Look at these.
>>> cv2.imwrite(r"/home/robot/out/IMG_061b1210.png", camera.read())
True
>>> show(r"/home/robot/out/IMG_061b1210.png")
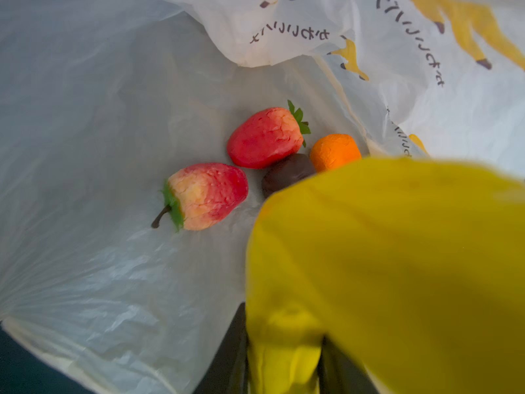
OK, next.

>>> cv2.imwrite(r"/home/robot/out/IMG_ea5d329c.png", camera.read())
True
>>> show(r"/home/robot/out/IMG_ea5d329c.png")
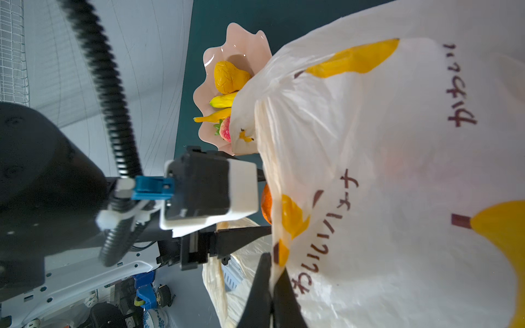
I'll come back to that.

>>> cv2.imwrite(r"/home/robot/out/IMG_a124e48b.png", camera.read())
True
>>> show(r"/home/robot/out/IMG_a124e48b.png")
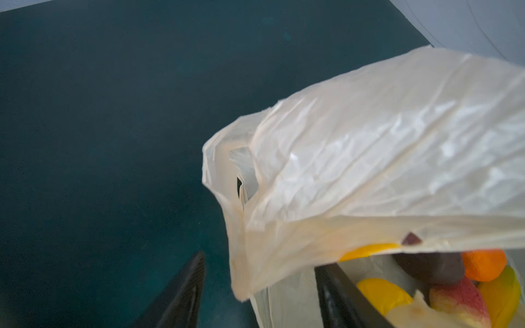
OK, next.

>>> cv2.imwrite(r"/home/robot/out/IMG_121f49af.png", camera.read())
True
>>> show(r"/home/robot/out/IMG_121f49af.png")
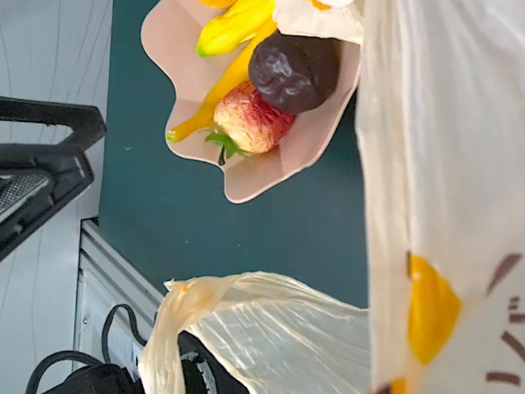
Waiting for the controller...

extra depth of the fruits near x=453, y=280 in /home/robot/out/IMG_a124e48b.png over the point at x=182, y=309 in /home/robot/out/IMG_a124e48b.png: 11.1cm
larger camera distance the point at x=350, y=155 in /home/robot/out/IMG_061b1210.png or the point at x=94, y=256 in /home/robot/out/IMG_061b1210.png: the point at x=350, y=155 in /home/robot/out/IMG_061b1210.png
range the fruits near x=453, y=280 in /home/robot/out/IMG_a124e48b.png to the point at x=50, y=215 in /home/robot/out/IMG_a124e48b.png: 39.4cm
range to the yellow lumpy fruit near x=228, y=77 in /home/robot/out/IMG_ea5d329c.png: 40.5cm
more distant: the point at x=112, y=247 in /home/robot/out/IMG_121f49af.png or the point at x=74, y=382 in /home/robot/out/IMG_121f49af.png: the point at x=112, y=247 in /home/robot/out/IMG_121f49af.png
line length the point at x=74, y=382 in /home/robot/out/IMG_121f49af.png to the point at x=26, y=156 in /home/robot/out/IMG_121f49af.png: 31.0cm
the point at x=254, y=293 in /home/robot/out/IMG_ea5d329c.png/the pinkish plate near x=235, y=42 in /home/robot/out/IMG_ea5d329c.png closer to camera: the point at x=254, y=293 in /home/robot/out/IMG_ea5d329c.png
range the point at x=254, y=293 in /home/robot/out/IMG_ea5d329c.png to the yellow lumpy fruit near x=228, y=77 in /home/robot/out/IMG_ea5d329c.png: 40.9cm
